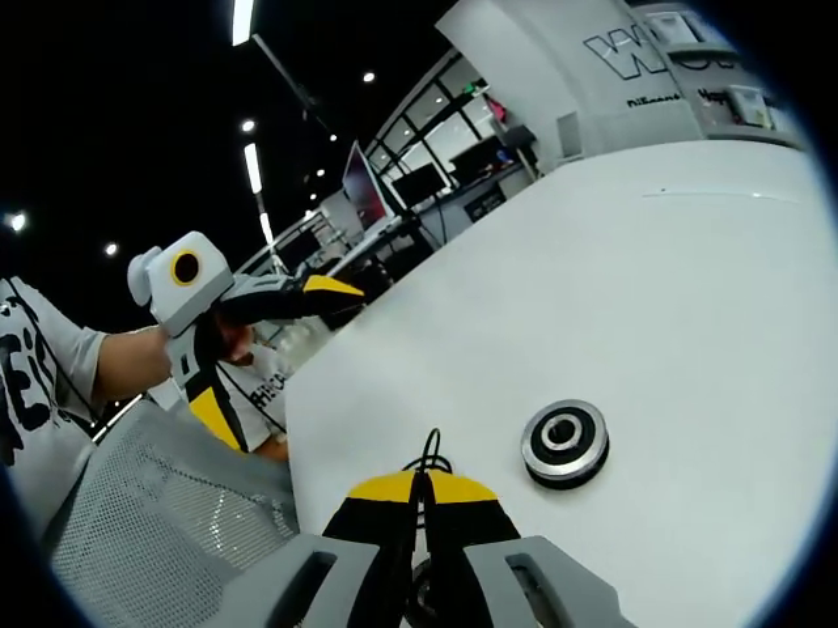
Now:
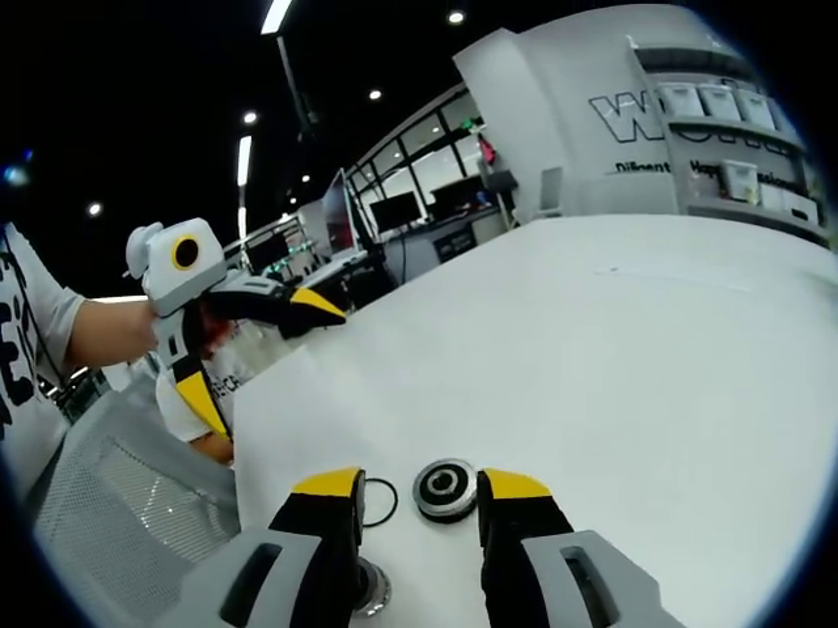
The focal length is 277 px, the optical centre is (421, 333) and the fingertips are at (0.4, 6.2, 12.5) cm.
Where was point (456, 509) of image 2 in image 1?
[584, 468]
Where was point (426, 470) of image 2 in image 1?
[537, 418]
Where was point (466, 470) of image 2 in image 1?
[591, 414]
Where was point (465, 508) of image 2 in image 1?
[595, 461]
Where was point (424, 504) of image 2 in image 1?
[539, 464]
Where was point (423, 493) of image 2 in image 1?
[536, 449]
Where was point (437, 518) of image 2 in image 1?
[557, 483]
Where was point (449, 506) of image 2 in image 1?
[574, 465]
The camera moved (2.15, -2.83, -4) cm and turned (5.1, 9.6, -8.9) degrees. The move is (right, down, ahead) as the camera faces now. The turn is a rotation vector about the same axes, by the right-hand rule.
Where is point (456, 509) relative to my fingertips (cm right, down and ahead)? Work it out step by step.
In image 1: (584, 468)
Lens distortion: too large to triangulate
Depth by eye ≈ 13.4 cm
Right of the camera ≈ 2.0 cm
Down from the camera ≈ 10.0 cm
Offset = (right, down, depth) − fingertips = (2.0, 10.0, 13.4) − (0.4, 6.2, 12.5) = (1.6, 3.8, 0.9) cm
Between the fingers? no
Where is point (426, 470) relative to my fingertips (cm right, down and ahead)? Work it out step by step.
In image 1: (537, 418)
Lens distortion: too large to triangulate
Depth by eye ≈ 16.6 cm
Right of the camera ≈ 0.3 cm
Down from the camera ≈ 9.0 cm
Offset = (right, down, depth) − fingertips = (0.3, 9.0, 16.6) − (0.4, 6.2, 12.5) = (-0.1, 2.8, 4.1) cm
Between the fingers? no
